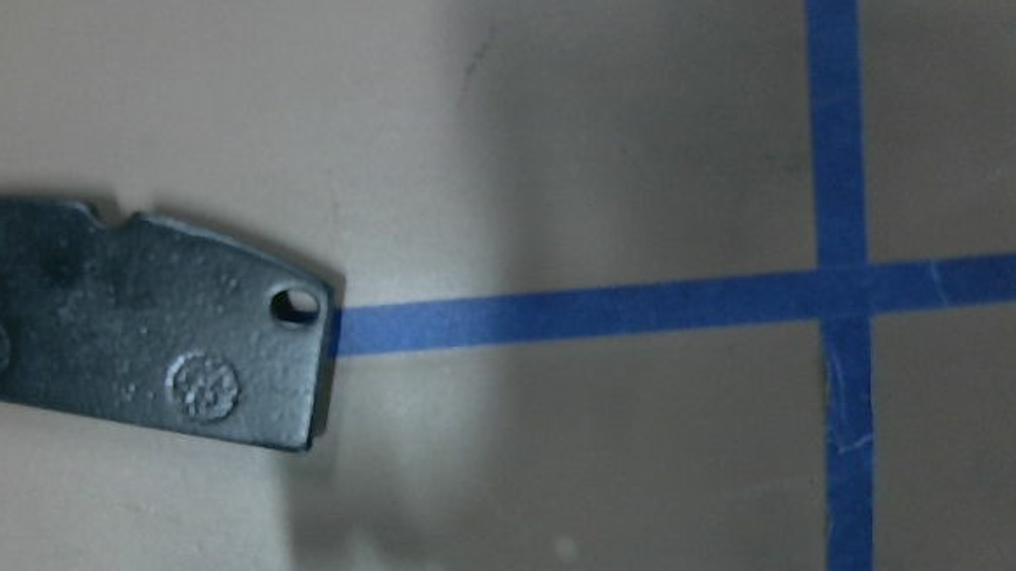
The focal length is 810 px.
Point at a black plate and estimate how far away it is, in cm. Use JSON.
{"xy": [135, 347], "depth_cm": 15.9}
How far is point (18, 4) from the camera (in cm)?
15.8
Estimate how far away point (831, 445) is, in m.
0.170
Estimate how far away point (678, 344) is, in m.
0.167
